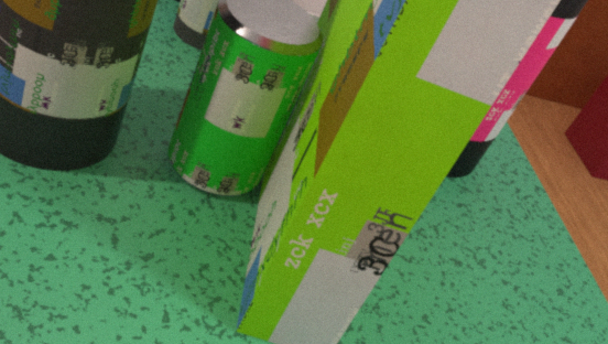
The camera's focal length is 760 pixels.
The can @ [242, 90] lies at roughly 44.0 cm from the camera.
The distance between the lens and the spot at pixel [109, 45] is 41.1 cm.
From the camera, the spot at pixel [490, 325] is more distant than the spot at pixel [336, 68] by 11.1 cm.
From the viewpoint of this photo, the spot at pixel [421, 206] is 35.5 cm away.
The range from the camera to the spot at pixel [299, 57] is 43.2 cm.
